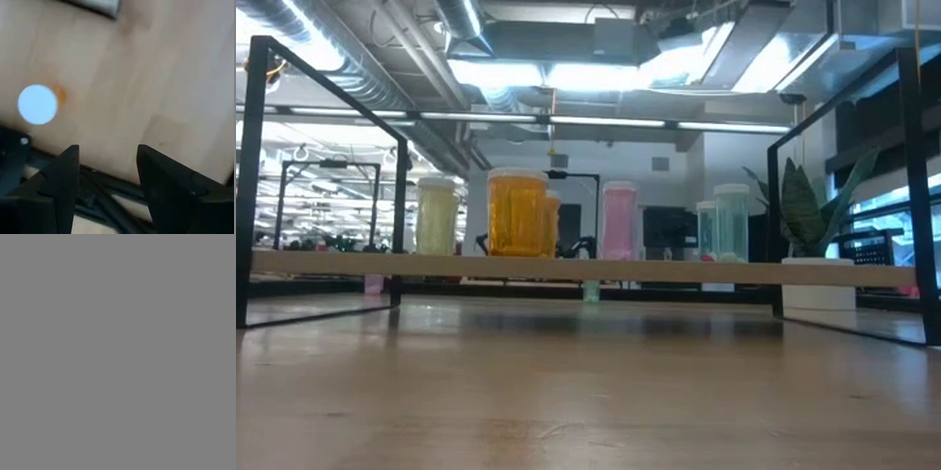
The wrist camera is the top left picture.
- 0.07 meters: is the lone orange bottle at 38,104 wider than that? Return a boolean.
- False
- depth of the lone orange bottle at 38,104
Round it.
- Around 0.23 meters.
